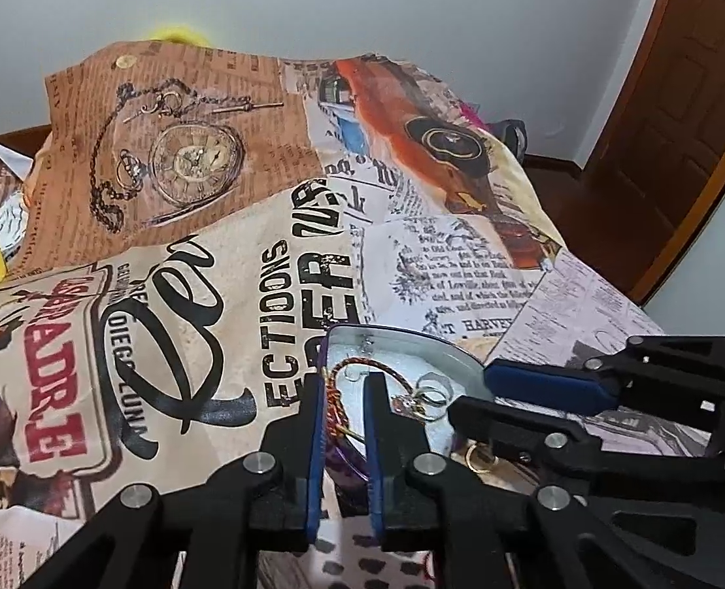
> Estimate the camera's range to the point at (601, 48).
146.4 cm.
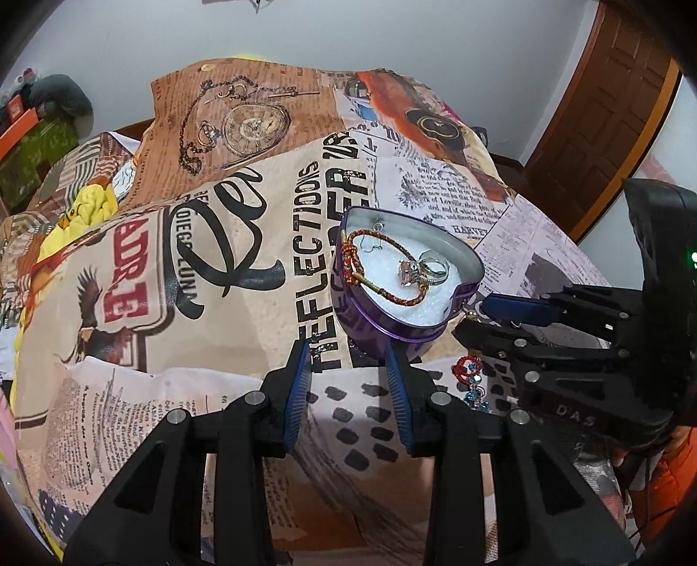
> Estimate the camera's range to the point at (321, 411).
11.7 cm.
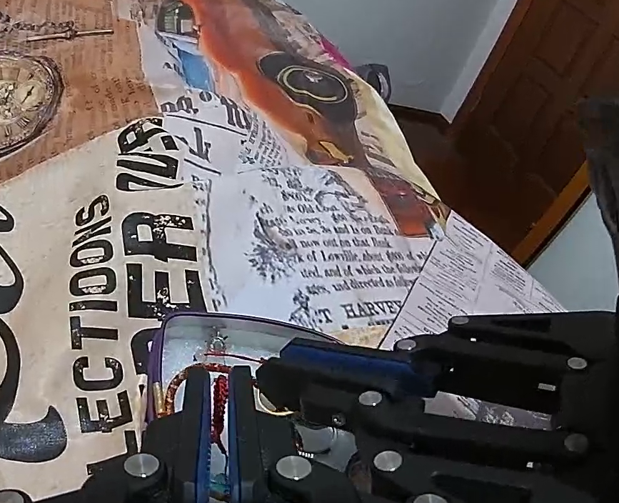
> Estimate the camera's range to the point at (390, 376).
13.7 cm.
